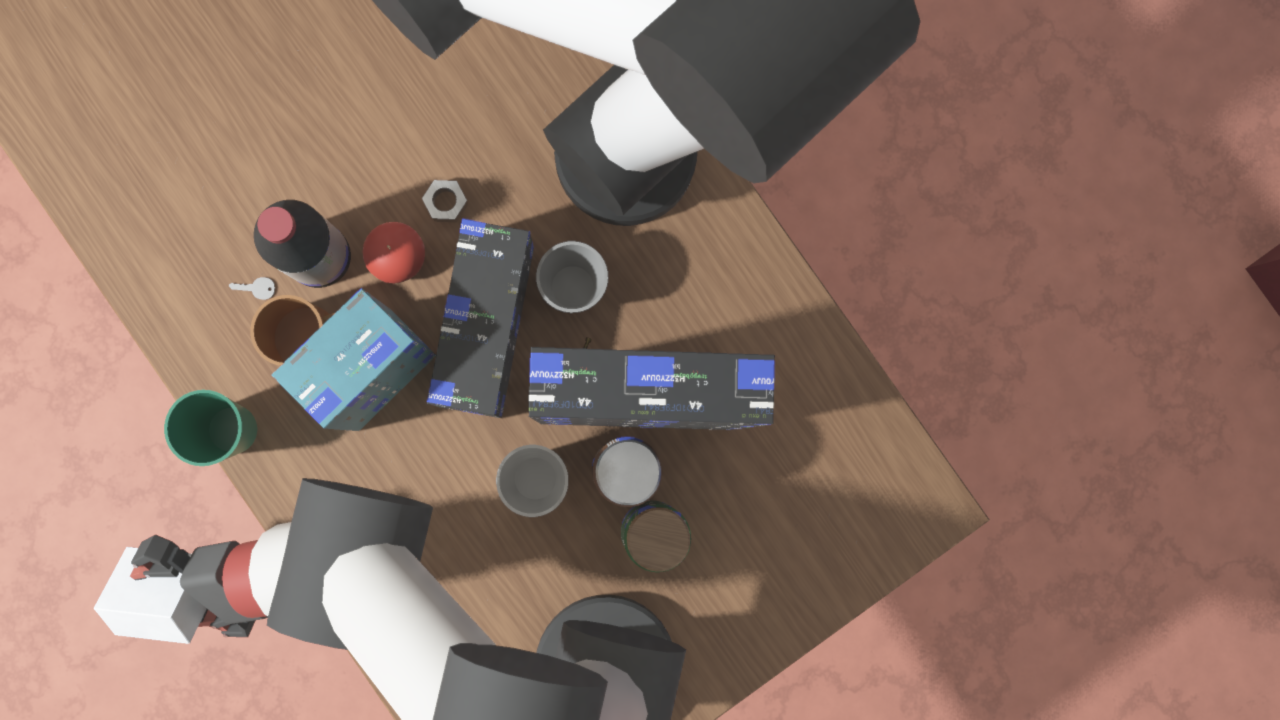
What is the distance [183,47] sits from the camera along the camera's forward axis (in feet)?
4.227

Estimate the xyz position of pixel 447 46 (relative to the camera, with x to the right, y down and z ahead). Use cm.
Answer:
(-12.8, -20.8, 84.1)

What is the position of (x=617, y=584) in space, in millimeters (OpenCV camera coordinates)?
(-23, 225, 1270)

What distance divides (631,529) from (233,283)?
476 millimetres

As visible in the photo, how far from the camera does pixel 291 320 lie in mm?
1270

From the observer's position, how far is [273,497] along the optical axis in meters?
1.261

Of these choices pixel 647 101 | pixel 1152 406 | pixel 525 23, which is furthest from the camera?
pixel 1152 406

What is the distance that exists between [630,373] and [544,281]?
274 mm

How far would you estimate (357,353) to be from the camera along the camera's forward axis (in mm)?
1104

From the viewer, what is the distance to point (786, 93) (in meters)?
0.669

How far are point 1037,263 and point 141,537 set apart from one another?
1536 millimetres

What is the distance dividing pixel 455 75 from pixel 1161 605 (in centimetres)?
149.3

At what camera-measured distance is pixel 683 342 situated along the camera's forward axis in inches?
50.80

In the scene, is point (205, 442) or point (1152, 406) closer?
point (205, 442)

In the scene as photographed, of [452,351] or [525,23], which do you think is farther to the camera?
[452,351]

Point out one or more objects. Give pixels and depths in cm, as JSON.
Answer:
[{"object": "jar", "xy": [627, 471], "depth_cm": 113.0}, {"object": "cup", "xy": [532, 480], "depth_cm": 126.9}]

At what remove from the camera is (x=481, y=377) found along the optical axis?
1.177 meters

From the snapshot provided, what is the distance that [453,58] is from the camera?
130.0cm
